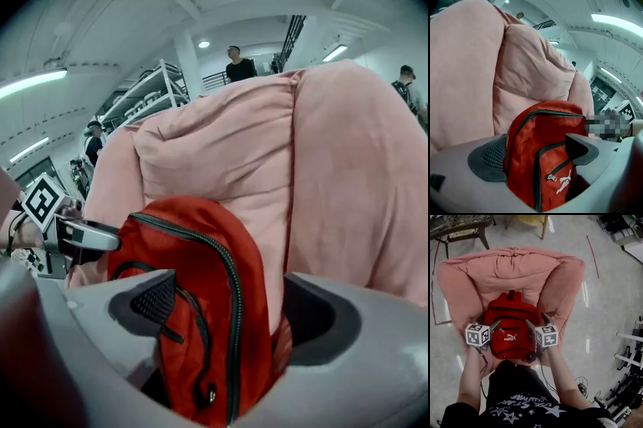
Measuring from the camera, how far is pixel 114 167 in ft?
0.944

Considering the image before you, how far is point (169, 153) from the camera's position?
0.227 meters

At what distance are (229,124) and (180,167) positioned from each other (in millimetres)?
114

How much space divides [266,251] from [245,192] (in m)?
0.103

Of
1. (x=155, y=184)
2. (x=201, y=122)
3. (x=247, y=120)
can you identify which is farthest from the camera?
(x=155, y=184)

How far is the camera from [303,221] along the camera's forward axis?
0.456 feet

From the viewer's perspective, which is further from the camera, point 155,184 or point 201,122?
point 155,184

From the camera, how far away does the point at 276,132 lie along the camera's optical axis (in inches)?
6.16

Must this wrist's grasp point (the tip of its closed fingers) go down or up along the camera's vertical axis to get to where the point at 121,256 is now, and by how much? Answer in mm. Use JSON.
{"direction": "down", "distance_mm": 35}

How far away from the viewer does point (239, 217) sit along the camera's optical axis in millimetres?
212

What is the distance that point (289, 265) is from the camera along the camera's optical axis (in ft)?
0.522

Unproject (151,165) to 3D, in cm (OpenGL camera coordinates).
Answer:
(-14.3, 10.7, -26.2)

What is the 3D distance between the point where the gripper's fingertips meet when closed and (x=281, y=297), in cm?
15.6

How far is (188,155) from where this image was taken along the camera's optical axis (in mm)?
210

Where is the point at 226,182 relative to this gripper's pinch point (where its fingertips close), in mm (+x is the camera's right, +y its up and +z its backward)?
(17, 104, -99)

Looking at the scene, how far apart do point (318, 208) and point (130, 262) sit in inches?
12.62

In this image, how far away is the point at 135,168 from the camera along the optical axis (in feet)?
1.001

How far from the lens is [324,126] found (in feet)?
0.324

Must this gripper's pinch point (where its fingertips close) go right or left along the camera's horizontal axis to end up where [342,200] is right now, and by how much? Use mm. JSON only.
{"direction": "right", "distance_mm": 120}

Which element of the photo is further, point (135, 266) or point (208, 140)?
point (135, 266)

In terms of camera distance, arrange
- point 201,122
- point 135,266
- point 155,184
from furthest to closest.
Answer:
point 155,184 → point 135,266 → point 201,122

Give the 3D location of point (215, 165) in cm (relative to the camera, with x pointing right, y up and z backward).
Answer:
(0.1, 7.9, -19.9)

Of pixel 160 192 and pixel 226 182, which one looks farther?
pixel 160 192

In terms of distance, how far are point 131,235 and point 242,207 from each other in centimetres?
21.8

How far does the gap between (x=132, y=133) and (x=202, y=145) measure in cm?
28.2

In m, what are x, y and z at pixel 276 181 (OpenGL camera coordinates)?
(0.095, 0.049, -0.175)

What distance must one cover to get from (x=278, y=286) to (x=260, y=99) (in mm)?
299
